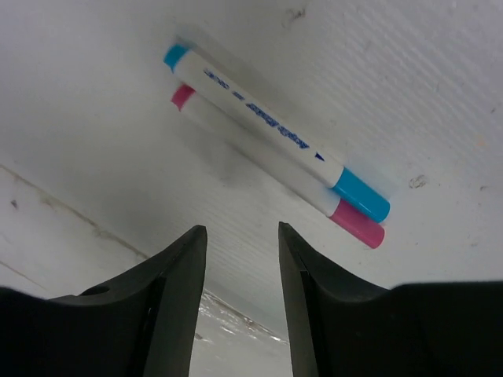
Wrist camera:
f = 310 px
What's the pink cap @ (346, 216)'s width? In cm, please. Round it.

about 1 centimeter

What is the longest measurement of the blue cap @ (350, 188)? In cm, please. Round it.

about 3 centimeters

